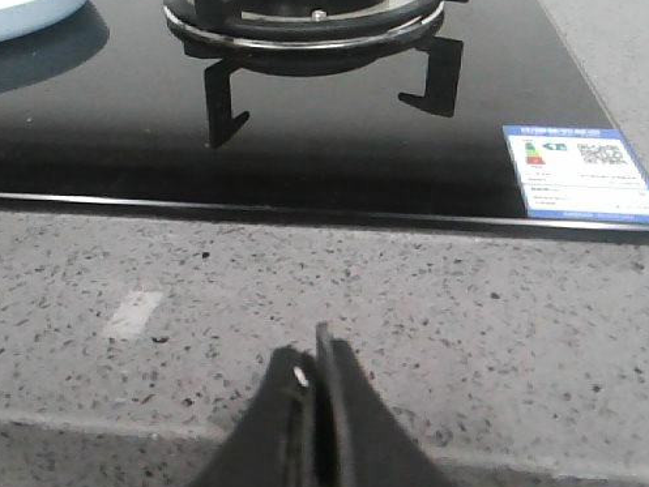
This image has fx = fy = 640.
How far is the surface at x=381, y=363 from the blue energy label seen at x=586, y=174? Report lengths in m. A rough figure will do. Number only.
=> 0.12
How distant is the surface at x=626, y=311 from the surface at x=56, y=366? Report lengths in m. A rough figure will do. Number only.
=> 0.16
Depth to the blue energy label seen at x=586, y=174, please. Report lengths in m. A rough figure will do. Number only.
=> 0.24
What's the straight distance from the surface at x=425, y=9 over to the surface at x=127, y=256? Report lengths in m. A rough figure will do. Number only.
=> 0.24
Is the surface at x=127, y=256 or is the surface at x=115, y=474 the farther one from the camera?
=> surface at x=127, y=256
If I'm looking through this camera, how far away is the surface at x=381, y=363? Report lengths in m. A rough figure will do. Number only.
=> 0.17
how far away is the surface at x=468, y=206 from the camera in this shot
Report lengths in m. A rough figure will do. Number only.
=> 0.22
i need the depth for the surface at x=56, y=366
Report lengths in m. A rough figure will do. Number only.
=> 0.17
